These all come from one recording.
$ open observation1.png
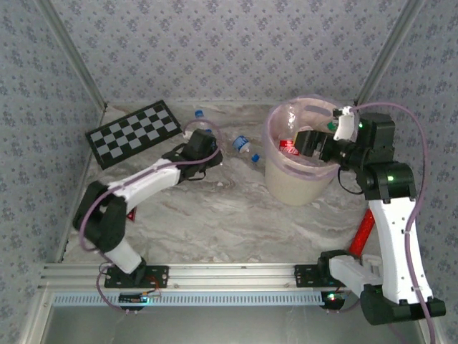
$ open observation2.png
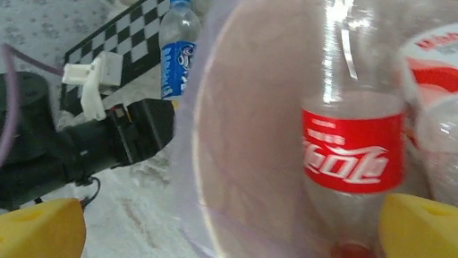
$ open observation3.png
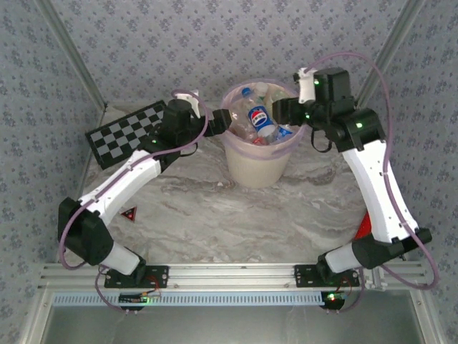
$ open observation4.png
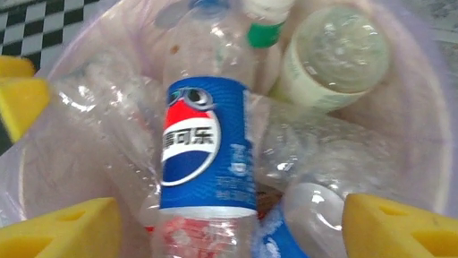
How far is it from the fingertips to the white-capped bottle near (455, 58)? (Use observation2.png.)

About 15.9 cm from the white-capped bottle near (455, 58).

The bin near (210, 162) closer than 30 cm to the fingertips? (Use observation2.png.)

Yes.

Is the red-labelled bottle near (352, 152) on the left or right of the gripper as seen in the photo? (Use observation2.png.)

Right.

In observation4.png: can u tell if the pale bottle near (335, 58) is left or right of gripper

Hmm, right.

